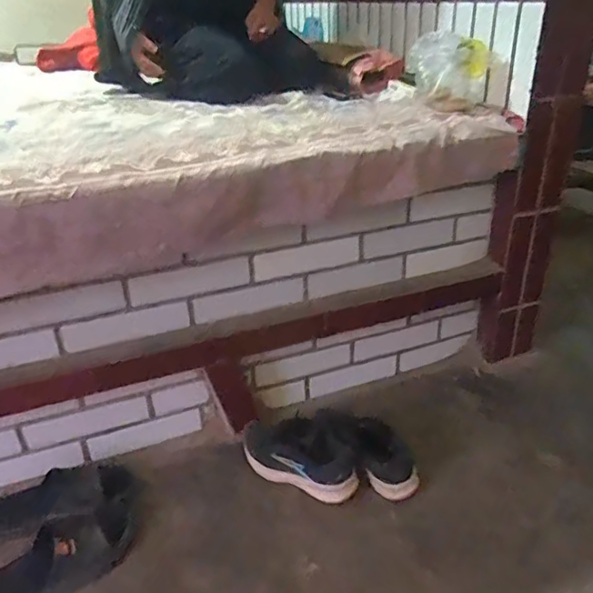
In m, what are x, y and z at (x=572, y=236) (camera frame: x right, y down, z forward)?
(0.901, -0.195, 1.756)

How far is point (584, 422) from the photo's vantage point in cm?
120.8

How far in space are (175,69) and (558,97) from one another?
92.6cm

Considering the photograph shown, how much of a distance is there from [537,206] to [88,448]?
1094 mm

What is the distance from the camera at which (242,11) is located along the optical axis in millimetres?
1394

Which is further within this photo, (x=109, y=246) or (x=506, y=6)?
(x=506, y=6)

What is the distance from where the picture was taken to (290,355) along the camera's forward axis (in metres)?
1.185

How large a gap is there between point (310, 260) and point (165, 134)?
0.387 m

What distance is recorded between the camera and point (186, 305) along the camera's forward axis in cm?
104.1

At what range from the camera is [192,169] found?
0.897 m

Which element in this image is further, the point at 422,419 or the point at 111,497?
the point at 422,419

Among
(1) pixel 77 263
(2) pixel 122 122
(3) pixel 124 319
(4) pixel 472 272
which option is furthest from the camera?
(4) pixel 472 272

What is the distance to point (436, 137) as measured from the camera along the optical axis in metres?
1.024

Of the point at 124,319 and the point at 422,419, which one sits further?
the point at 422,419

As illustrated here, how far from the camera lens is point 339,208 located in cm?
102.7

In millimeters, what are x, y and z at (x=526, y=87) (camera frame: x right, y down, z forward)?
(468, -425, 1096)

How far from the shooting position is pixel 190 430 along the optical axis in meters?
1.174

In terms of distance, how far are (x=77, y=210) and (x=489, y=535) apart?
2.900ft

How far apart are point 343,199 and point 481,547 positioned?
0.663 metres

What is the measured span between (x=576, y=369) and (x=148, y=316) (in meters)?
1.025

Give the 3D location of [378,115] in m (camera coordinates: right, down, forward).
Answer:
(0.177, -0.388, 1.157)

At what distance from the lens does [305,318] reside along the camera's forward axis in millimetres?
1145

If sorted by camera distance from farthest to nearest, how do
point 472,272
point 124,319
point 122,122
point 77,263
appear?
point 472,272
point 122,122
point 124,319
point 77,263
